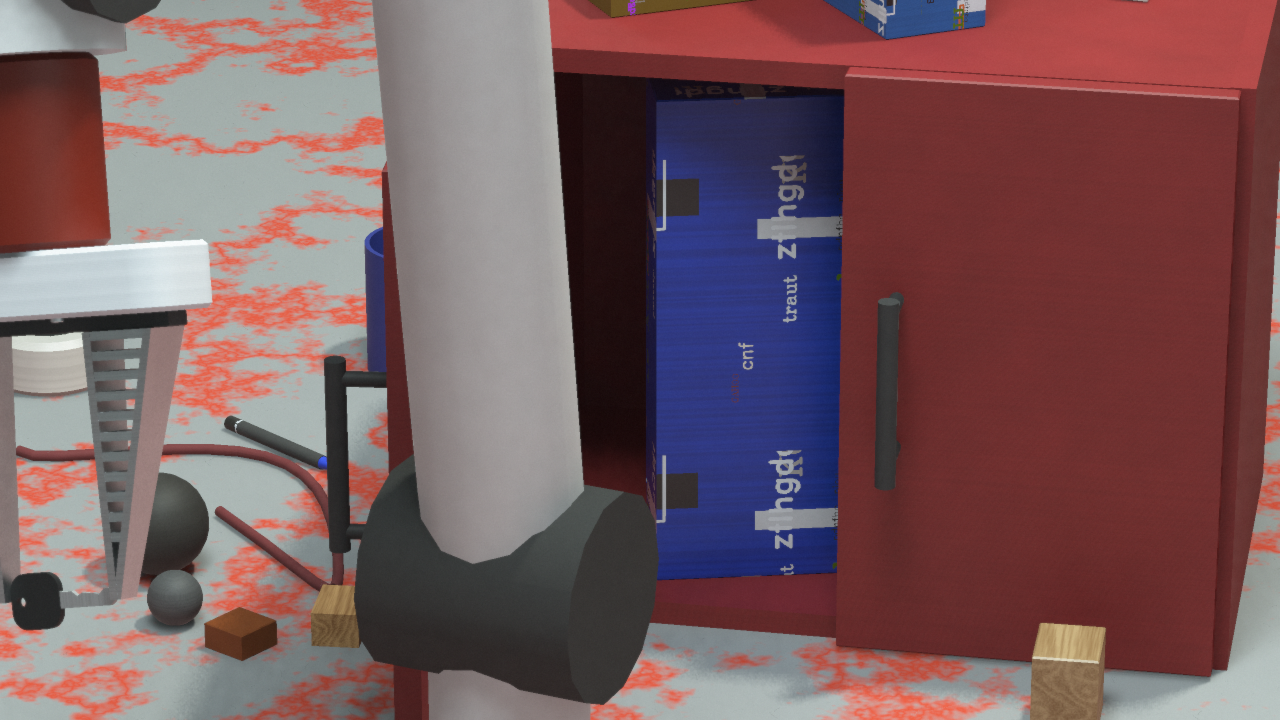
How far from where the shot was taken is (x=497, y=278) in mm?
2034

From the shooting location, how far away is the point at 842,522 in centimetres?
243.3

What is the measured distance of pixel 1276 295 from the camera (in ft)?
9.693

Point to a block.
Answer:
(335, 618)

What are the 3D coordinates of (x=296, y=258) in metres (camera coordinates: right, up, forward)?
(-0.226, 0.067, 3.021)

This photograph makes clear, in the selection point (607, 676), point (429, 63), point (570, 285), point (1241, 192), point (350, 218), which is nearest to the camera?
point (429, 63)

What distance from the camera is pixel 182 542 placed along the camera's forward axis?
252.7cm

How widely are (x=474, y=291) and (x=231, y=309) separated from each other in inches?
36.11

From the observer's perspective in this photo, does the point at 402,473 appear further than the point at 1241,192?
No

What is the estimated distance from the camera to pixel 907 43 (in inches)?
94.07

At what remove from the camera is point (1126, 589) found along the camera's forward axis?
2.415m

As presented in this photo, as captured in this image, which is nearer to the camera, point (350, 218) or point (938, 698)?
point (938, 698)

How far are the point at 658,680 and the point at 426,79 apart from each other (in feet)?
1.756

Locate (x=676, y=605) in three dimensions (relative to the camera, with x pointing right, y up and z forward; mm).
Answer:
(20, -133, 2487)

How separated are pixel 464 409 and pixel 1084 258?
1.397 ft

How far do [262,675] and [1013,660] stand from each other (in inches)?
15.69

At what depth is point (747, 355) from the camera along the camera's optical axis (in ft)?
8.101

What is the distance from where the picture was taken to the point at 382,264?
2789 millimetres
